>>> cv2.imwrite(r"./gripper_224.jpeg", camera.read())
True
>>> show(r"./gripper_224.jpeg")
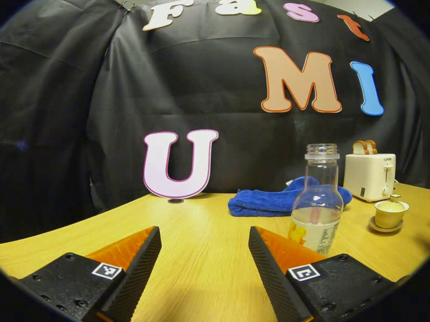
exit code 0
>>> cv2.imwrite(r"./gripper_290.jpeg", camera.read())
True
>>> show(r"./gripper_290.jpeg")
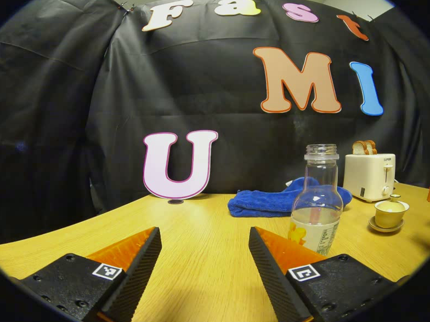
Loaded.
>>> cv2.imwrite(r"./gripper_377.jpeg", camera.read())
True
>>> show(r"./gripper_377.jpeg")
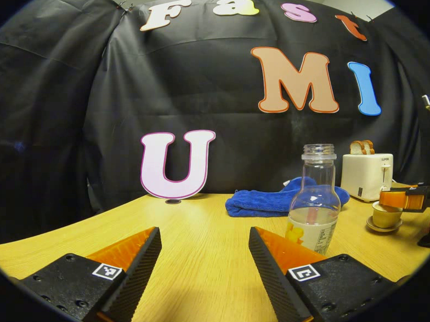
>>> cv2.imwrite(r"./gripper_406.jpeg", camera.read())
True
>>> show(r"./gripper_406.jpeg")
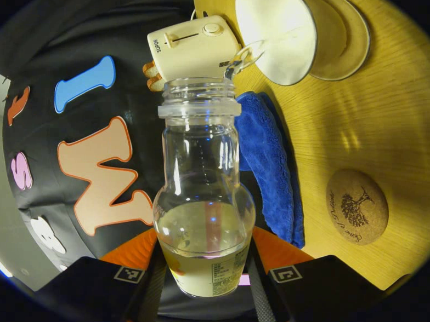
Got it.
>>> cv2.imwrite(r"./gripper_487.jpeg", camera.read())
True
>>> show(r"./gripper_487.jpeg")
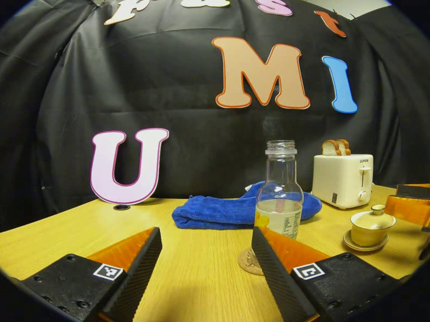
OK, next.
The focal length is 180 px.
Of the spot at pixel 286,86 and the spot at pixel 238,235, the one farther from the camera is the spot at pixel 286,86.
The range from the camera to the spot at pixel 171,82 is 61.1 cm.
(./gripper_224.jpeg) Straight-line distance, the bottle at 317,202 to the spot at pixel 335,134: 65.9 cm.
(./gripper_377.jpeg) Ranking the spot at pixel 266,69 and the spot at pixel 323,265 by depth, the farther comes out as the spot at pixel 266,69.
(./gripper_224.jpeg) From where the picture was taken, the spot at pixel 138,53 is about 74.0 cm away.
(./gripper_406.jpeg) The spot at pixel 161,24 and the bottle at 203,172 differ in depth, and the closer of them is the bottle at 203,172.
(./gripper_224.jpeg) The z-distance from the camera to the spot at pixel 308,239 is 16.0 cm.
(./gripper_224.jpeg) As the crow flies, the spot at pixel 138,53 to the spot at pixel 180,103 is 46.7 cm.
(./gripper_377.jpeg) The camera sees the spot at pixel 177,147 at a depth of 76.7 cm.
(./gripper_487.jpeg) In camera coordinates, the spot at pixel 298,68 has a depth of 58.4 cm.
